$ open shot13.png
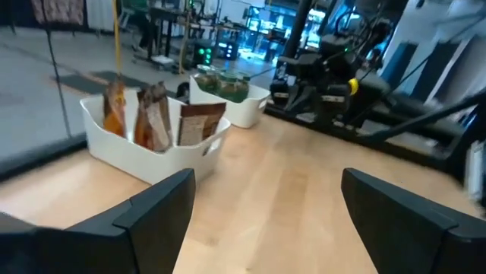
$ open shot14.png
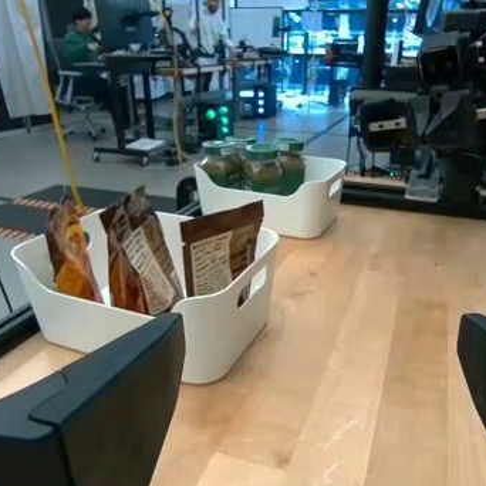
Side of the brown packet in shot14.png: left.
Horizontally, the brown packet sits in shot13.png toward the left.
